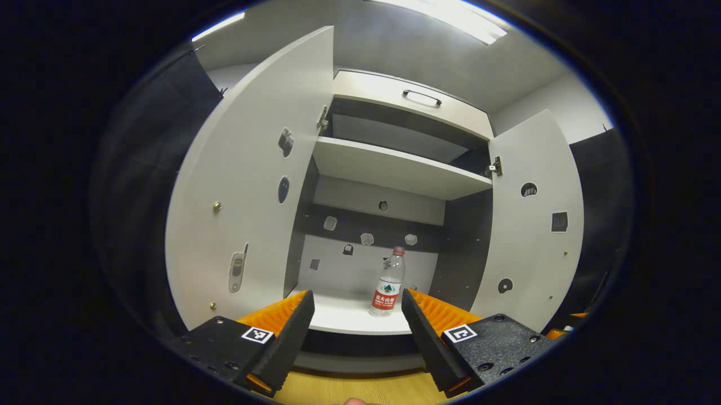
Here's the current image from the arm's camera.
**distance from camera to the point at (301, 277)? (in m)**
Its depth is about 0.546 metres.

**What's the range from the camera to the point at (239, 135)? (in m)**
I'd estimate 0.103 metres.

**For this image, is the camera closer to the point at (352, 121) or not, when compared with the point at (216, 140)?**
no

**Using depth, how far is the point at (249, 139) from the point at (216, 140)? (in m)**
About 0.040 metres, straight-line.

**Between the point at (483, 128) and the point at (239, 135), how far is it? (in m)**
roughly 0.600 metres

**Estimate the distance that separates the point at (301, 277) and the point at (352, 121). (in m)**
About 0.604 metres.

